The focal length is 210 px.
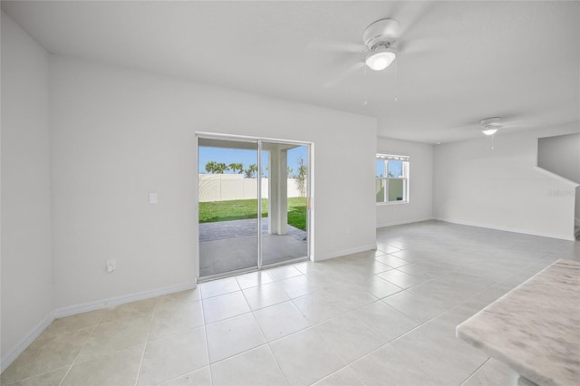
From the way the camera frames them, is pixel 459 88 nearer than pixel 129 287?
No

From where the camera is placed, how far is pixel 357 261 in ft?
12.1

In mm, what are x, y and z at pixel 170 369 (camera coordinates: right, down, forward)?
(-897, 1326, 1595)

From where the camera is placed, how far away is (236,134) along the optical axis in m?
2.99

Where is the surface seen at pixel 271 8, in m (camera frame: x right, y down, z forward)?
(-0.14, -1.39, 1.60)

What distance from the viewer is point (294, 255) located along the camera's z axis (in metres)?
3.91

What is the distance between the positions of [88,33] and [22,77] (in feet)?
2.16

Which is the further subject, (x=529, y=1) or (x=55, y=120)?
(x=55, y=120)

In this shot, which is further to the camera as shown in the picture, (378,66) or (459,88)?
(459,88)

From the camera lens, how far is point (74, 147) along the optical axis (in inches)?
86.9

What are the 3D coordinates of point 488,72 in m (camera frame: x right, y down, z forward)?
(2.36, -1.44, 2.53)

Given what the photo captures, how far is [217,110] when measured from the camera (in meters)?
2.86

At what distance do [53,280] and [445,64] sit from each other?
4.75 metres

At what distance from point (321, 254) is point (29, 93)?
12.9 ft

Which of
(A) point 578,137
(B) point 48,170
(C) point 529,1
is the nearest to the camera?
(C) point 529,1

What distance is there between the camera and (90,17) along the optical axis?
1.69 m

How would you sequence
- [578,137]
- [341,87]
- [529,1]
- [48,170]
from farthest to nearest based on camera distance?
[578,137], [341,87], [48,170], [529,1]

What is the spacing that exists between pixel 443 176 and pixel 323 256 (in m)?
6.03

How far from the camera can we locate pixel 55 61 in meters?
2.13

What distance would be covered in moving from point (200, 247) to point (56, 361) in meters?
2.50

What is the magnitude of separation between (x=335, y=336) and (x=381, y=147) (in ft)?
18.6

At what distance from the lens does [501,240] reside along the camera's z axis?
492 cm

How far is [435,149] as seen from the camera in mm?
7422
